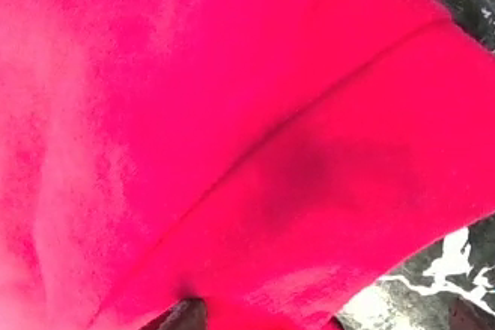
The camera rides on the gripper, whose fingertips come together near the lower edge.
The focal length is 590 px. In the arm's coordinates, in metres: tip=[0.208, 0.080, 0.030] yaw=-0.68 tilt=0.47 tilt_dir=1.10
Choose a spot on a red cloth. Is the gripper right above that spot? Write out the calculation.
Red cloth: at (139, 89)
Spot straight below the gripper: (324, 311)
Offset right in the image ≈ -0.043 m
Offset up in the image ≈ 0.054 m
Image right, in the arm's axes = (cos(yaw), sin(yaw)) = (cos(-0.68), sin(-0.68)) = (0.778, -0.629)
Image up, in the arm's axes = (-sin(yaw), cos(yaw)) = (0.629, 0.778)
Move = offset right × image right + offset up × image up = -0.043 × (0.778, -0.629) + 0.054 × (0.629, 0.778) = (0.001, 0.069) m
Target = tip + move = (0.208, 0.080) + (0.001, 0.069) = (0.209, 0.149) m
Length of the move = √(0.001² + 0.069²) = 0.069 m
Lined up (within 0.02 m)? 0.069 ≥ 0.02, so no
